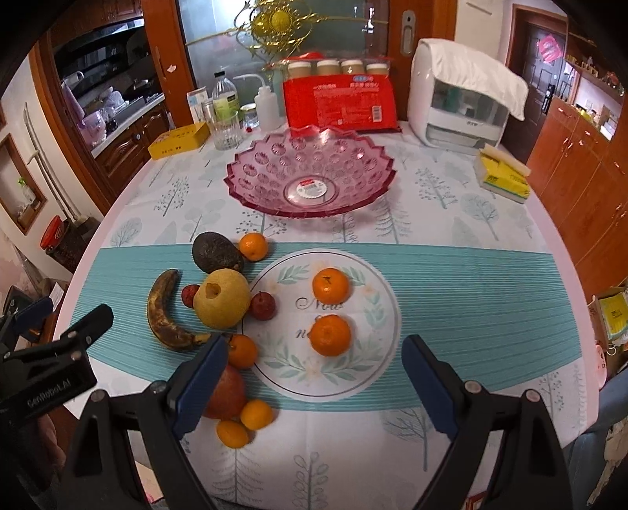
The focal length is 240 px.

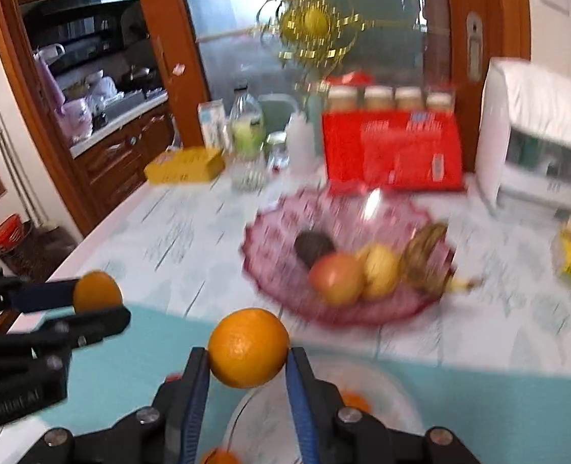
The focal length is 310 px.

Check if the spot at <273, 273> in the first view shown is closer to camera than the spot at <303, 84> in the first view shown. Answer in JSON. {"result": true}
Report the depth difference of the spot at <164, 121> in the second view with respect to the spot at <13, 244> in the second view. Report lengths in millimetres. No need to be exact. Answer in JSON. {"result_mm": 824}
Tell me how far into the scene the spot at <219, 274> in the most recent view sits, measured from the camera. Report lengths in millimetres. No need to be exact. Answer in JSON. {"result_mm": 454}
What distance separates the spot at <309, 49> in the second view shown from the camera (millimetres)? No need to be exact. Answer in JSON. {"result_mm": 625}
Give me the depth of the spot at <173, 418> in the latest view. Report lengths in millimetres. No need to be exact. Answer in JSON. {"result_mm": 71}
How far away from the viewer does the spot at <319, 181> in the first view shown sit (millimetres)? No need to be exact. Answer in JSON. {"result_mm": 427}
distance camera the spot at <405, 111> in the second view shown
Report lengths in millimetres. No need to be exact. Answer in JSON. {"result_mm": 513}
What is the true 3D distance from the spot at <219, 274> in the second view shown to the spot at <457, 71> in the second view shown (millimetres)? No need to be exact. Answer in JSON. {"result_mm": 650}
